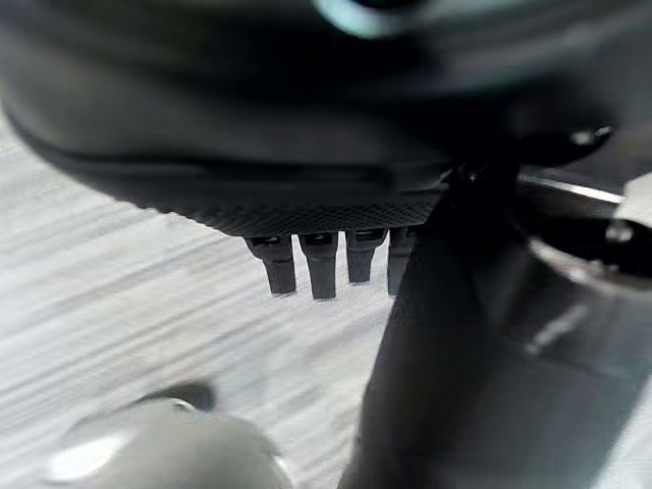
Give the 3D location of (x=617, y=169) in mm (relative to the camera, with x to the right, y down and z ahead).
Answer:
(57, -18, 63)

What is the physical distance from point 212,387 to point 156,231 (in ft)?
0.924

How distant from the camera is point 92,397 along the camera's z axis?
19.31 inches

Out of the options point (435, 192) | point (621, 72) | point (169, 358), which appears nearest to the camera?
point (621, 72)

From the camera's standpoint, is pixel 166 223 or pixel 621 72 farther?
pixel 166 223

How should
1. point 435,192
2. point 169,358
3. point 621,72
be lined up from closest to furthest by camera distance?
point 621,72, point 435,192, point 169,358

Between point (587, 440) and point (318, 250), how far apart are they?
0.331 ft

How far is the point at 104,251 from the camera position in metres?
0.511

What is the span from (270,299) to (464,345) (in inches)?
20.38

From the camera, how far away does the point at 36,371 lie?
18.87 inches

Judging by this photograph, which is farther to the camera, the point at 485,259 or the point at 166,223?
the point at 166,223

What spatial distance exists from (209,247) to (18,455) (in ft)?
1.394

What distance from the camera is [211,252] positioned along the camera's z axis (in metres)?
0.539

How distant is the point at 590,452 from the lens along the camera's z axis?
5.9 centimetres

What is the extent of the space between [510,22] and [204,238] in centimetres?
56.2

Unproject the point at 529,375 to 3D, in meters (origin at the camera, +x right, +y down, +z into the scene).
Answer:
(0.032, 0.020, 0.052)

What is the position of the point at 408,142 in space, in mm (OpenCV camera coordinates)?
(13, -22, 58)

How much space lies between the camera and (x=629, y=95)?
0.165 ft

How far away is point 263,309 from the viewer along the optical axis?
54.8 cm

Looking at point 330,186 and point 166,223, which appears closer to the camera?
point 330,186

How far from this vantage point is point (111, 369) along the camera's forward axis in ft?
1.643

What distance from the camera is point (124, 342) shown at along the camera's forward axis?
1.664 feet

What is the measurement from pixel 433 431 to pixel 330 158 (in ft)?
0.202
